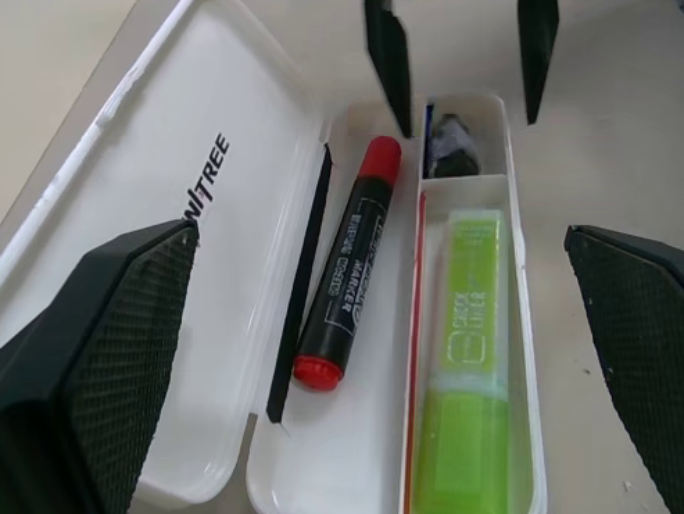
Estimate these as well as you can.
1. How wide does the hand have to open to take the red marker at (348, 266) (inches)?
~0.7in.
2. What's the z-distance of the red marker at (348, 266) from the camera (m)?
~0.214m.
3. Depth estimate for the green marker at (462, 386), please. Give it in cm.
~17.3cm.
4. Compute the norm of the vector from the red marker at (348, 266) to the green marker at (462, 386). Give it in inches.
~2.5in.
